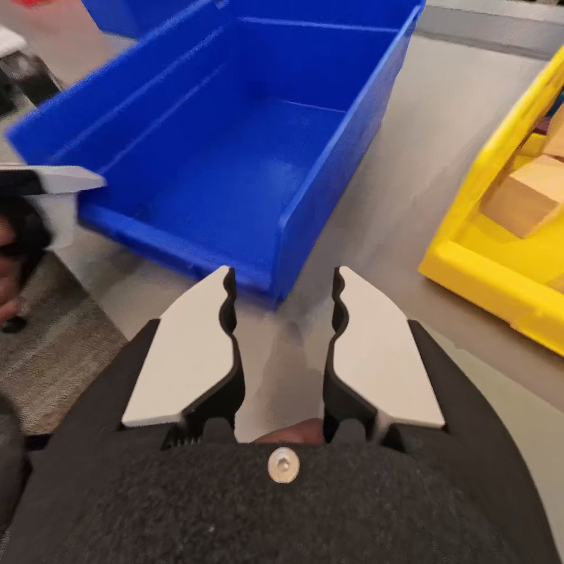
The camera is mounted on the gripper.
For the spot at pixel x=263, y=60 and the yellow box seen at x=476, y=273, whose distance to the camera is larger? the spot at pixel x=263, y=60
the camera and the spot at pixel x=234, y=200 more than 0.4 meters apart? no
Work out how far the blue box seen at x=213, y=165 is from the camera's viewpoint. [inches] 11.8 inches
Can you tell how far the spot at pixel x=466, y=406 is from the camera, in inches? 2.5 inches
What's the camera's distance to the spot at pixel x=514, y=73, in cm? 32.8 centimeters
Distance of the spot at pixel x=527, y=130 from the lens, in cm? 19.5 centimeters
